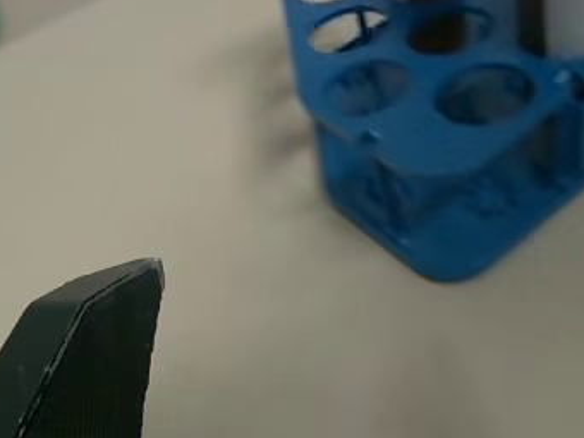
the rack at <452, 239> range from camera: 20.5 centimetres.
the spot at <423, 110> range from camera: 19.6 centimetres.
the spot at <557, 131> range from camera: 20.1 centimetres.
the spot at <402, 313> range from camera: 19.5 centimetres.
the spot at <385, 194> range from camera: 20.7 centimetres.
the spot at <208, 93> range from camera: 30.6 centimetres.
